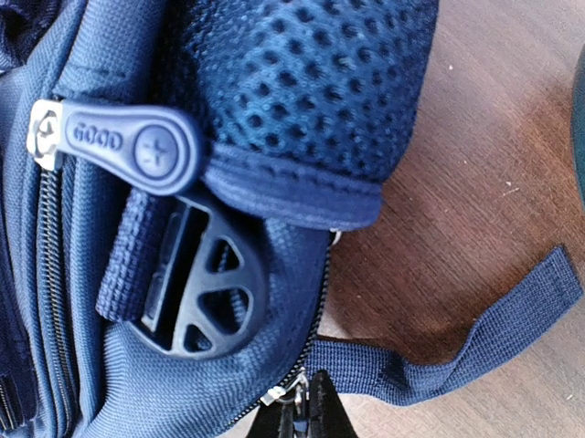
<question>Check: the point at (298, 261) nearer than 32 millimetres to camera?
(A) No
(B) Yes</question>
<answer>(A)</answer>
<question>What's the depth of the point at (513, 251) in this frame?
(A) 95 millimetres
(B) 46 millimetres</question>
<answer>(A)</answer>
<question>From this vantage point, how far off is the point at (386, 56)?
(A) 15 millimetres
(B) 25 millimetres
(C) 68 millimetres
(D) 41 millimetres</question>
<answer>(D)</answer>
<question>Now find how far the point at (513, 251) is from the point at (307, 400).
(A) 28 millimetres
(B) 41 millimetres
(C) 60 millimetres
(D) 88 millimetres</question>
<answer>(D)</answer>
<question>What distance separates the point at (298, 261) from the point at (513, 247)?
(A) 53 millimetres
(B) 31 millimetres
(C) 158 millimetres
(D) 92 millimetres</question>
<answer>(D)</answer>
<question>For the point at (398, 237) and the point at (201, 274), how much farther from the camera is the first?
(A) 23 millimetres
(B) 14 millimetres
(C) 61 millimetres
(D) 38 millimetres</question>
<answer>(C)</answer>
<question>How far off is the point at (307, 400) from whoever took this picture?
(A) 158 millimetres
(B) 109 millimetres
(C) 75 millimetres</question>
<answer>(C)</answer>
